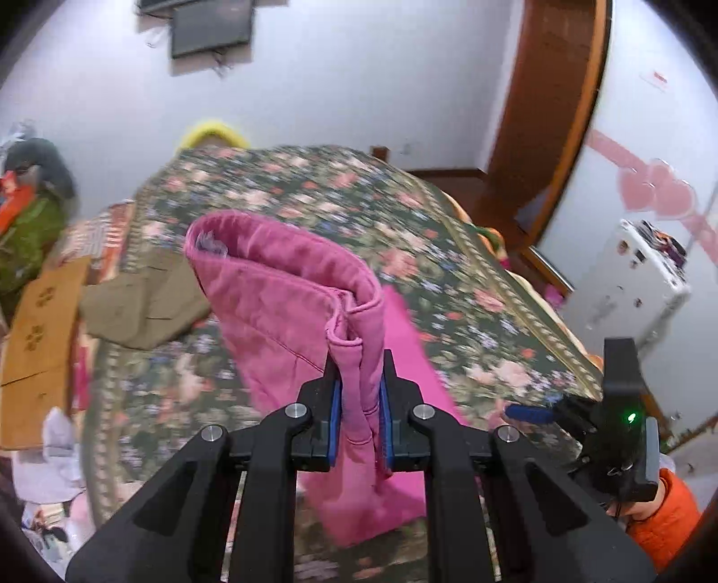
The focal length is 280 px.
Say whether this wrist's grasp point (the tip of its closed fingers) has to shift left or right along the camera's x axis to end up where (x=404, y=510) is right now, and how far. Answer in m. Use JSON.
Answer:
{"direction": "right", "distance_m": 0.034}

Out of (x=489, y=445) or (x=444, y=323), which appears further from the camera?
(x=444, y=323)

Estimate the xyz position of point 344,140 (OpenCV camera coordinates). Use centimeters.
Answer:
(-9.9, -91.6, 152.6)

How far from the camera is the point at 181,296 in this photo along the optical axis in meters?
0.388

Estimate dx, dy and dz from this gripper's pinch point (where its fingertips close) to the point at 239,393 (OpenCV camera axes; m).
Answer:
(-0.119, 0.068, 0.110)

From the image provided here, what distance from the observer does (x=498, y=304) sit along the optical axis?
409mm

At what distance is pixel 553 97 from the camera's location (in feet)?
4.029

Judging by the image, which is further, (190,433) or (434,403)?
(434,403)

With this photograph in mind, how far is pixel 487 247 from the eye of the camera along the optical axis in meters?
0.509

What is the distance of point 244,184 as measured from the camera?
1.911 ft

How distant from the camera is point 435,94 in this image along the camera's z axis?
1.506m

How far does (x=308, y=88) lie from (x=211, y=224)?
1.493m

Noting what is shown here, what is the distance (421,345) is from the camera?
0.325 metres

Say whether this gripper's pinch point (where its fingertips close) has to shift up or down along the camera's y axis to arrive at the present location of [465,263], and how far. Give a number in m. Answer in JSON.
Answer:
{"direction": "up", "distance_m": 0.082}

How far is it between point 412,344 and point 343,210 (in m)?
0.281

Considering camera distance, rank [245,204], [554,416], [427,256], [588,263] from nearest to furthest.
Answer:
[554,416]
[427,256]
[245,204]
[588,263]

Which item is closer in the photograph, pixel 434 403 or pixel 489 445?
pixel 489 445

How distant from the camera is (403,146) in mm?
1749

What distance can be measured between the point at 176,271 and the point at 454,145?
2.183 m

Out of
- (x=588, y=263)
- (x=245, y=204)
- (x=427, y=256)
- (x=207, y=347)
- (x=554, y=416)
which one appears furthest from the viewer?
(x=588, y=263)

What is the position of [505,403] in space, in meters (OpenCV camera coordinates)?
(0.164, 0.130, 0.263)

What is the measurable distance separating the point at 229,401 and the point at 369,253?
291mm

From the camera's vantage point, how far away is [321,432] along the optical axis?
69 millimetres

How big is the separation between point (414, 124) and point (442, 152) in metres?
0.401

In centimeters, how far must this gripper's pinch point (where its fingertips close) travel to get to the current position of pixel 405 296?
26.1

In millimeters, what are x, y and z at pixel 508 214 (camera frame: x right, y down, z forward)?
(1108, -560, 1806)

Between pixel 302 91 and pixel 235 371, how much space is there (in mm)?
1490
